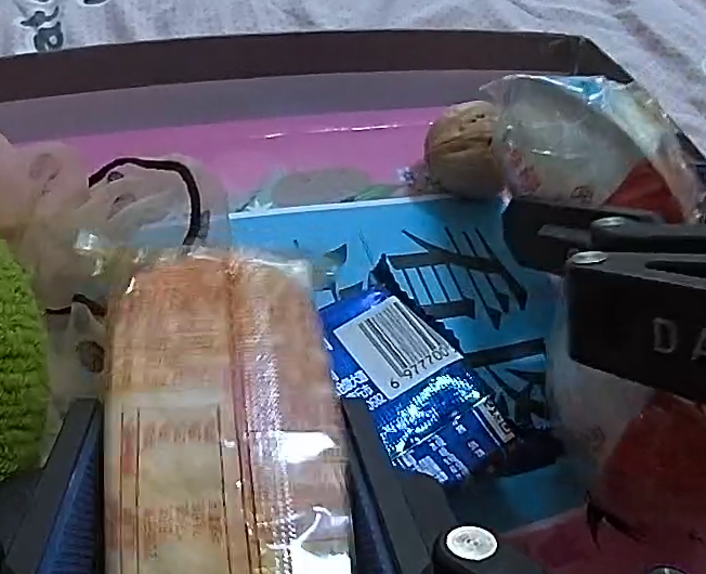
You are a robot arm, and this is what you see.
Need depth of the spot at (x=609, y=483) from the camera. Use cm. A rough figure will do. 14
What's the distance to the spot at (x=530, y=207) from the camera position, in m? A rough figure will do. 0.17
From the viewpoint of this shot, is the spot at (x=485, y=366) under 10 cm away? no
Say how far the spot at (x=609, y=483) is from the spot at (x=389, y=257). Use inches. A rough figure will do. 4
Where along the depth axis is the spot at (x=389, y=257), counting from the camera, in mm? 202
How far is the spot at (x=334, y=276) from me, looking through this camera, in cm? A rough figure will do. 19
